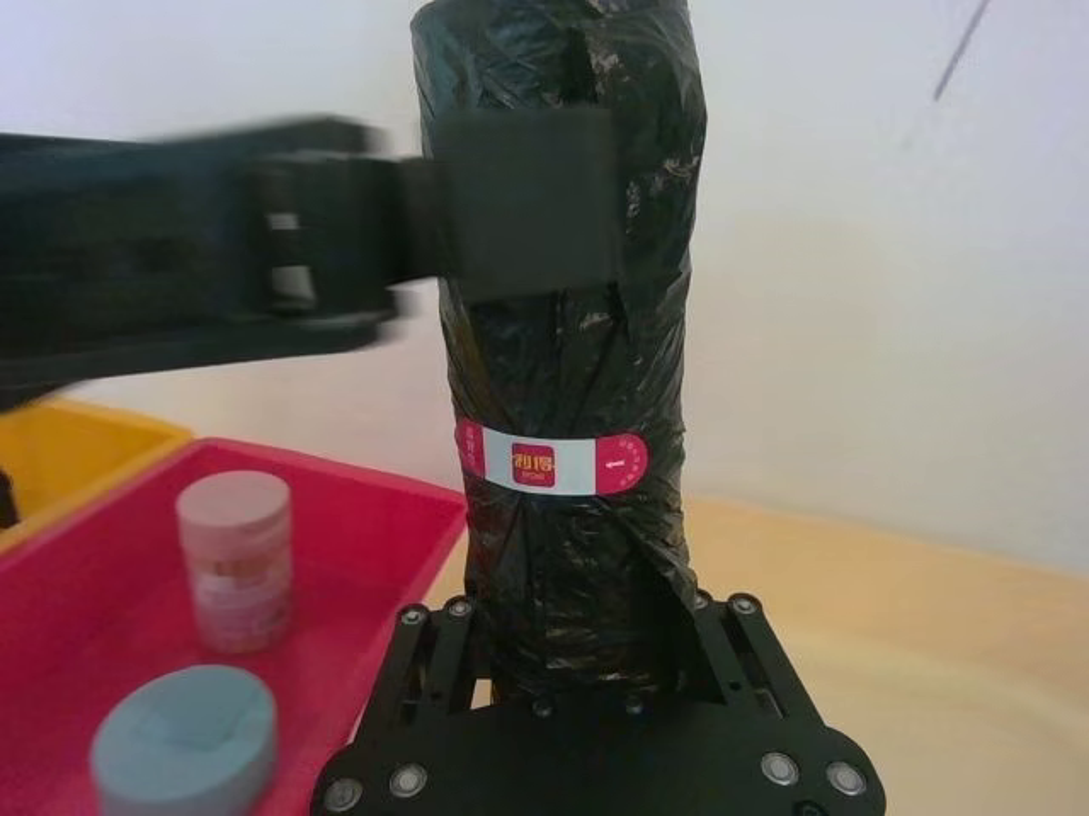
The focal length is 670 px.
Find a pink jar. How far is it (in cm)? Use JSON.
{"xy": [232, 514], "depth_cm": 30.8}
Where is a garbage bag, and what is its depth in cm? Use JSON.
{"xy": [575, 578], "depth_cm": 12.9}
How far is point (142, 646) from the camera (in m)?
0.329
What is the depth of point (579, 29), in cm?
9.2
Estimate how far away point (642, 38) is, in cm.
9.5
